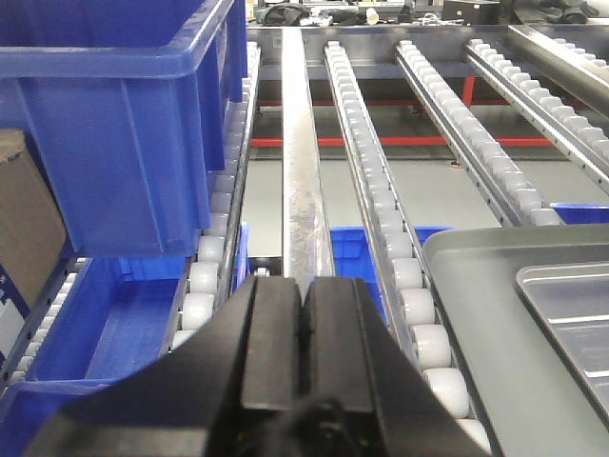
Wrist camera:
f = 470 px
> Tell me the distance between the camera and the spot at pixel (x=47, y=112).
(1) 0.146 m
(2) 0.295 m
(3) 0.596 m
2
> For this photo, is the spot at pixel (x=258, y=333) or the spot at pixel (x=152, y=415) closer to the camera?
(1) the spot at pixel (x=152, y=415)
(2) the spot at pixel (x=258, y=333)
1
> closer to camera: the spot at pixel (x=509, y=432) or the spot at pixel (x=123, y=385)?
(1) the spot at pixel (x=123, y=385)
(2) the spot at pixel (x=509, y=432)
1
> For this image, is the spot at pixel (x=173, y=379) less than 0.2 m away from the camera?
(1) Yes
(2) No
1
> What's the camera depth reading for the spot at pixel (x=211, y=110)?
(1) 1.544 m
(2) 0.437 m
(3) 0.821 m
2
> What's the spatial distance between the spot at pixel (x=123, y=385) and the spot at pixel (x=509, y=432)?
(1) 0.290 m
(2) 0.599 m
1
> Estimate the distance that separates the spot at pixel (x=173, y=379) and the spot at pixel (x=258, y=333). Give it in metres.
0.024 m
